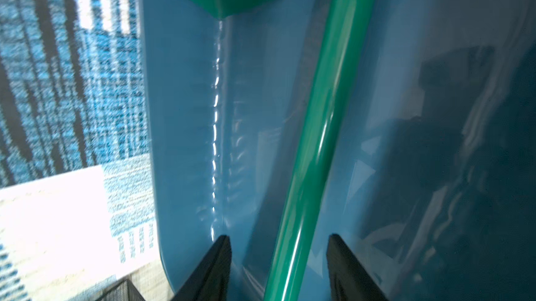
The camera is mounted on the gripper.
Q: What two moves in the plane normal to the approach direction would put the TCP in line with the small hoe located at (325, 102), in inches? A rough figure will do. Use signs: + is left and down.
A: (-1, -2)
Q: Is the gripper going to be short of the small hoe located at (325, 102) even after moving 3 inches in the direction it points?
A: Nope
